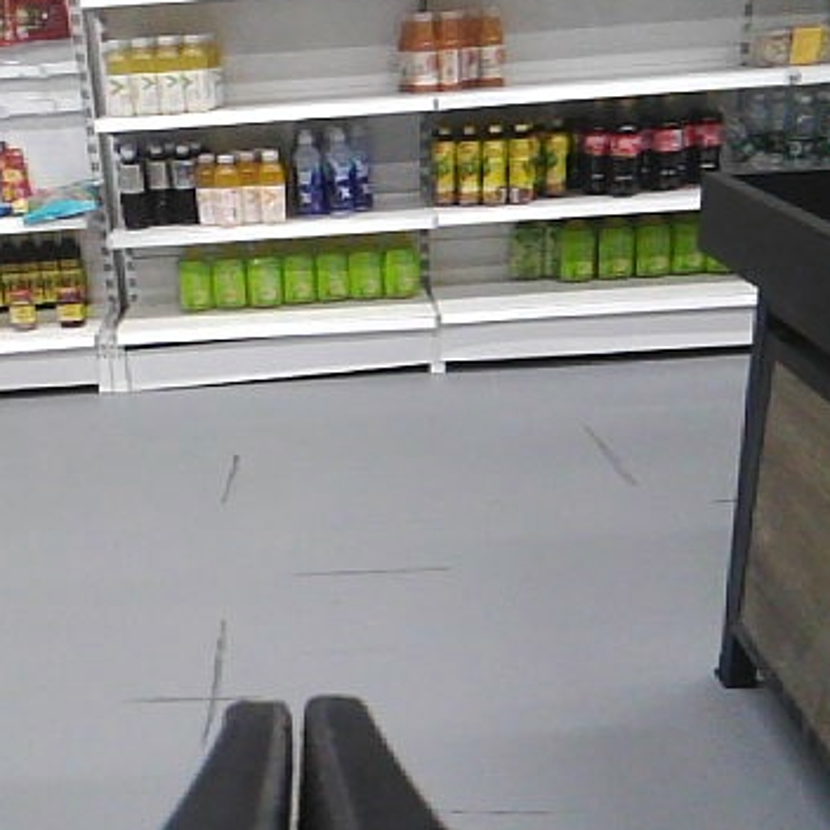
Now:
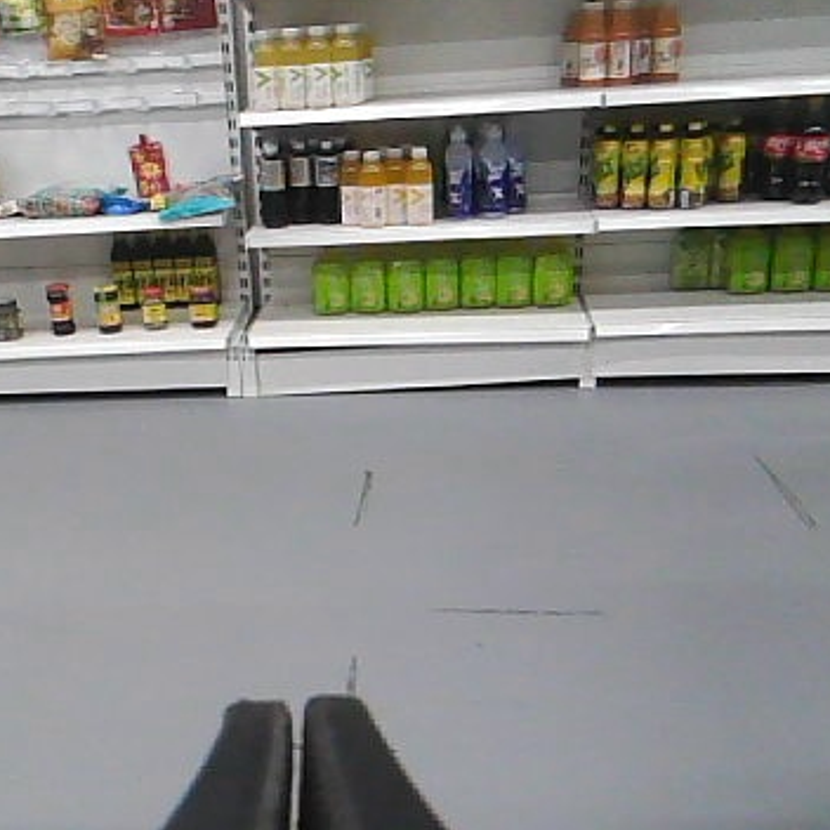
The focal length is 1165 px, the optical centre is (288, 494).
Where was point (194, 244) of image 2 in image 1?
[59, 246]
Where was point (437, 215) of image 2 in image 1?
[290, 214]
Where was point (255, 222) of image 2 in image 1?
[118, 224]
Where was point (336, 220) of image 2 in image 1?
[194, 221]
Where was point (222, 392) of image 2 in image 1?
[94, 389]
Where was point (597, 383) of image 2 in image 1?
[446, 367]
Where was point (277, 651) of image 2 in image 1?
[152, 619]
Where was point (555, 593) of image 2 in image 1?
[406, 553]
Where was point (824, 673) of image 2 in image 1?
[638, 607]
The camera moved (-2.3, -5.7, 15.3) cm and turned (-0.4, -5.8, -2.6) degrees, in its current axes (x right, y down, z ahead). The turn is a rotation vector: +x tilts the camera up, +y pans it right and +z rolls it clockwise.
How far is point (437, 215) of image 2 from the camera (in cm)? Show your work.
Same point in image 1: (290, 214)
Lens distortion: small
Without the rotation = (290, 214) rotated by (0.4, 5.8, 2.6) degrees = (421, 207)
Shift in x = 421 − 437 = -16 px
Pixels from centre = 421 − 288 = 133 px
Depth = (focal length × move right − pixels from centre × move ahead) / shift = (1165 × (-2.3) − 133 × 15.3) / (-16) = (-2679.5 − 2034.9) / (-16) = -4714.4 / (-16) = 294.6 cm
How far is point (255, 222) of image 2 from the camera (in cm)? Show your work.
Same point in image 1: (118, 224)
Lens distortion: small
Without the rotation = (118, 224) rotated by (0.4, 5.8, 2.6) degrees = (249, 213)
Shift in y = 213 − 222 = -9 px, too small to triangulate
Depth by eye ≈ 319.9 cm
